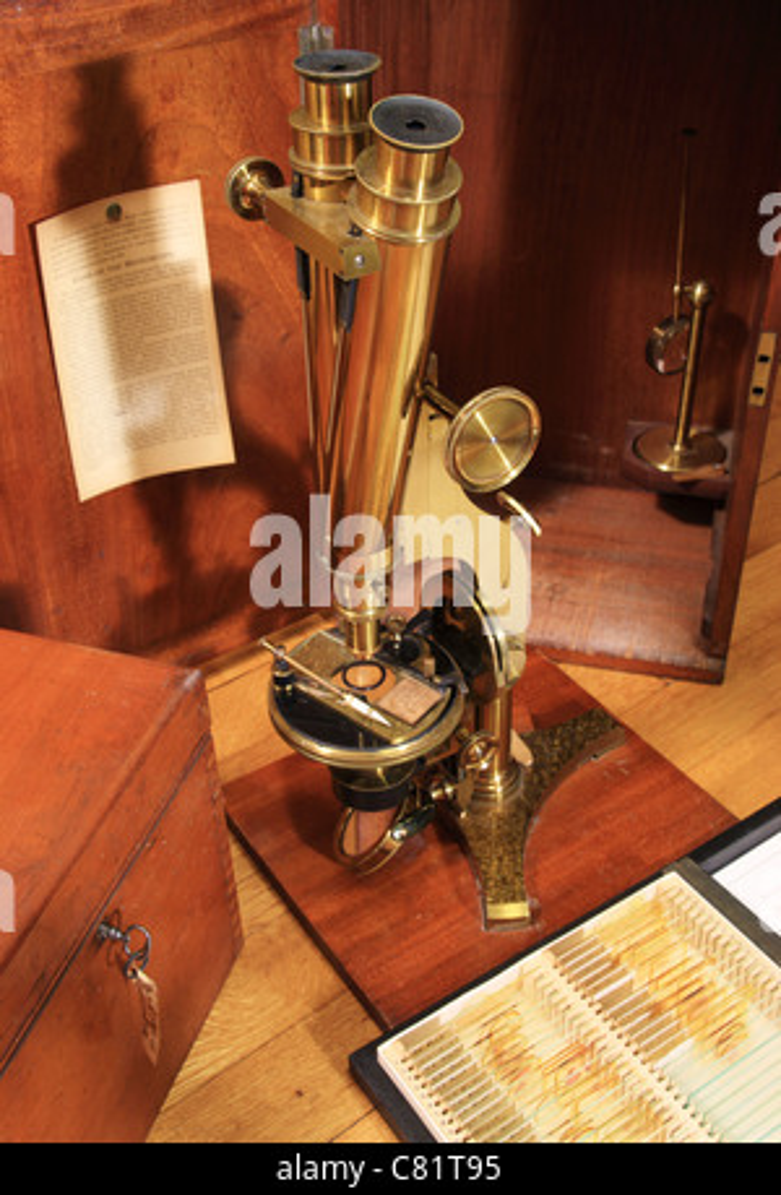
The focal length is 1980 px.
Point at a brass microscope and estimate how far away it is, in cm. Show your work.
Pixel: (399, 495)
Opposite edges: (344, 50), (493, 925)
Span in the image = sqrt((493 - 344)^2 + (925 - 50)^2) = 888 px
Real span ≈ 41.1 cm
Depth = focal length * real span / span in the image = 1980 * 41.1 / 888 = 91.6 cm
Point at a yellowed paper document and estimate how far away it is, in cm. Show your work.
Pixel: (136, 337)
Opposite edges: (123, 196), (147, 475)
Span in the image = sqrt((147 - 123)^2 + (475 - 196)^2) = 280 px
Real span ≈ 14.2 cm
Depth = focal length * real span / span in the image = 1980 * 14.2 / 280 = 100.4 cm
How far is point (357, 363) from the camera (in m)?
0.860
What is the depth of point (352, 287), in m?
0.836
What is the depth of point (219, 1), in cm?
95.1
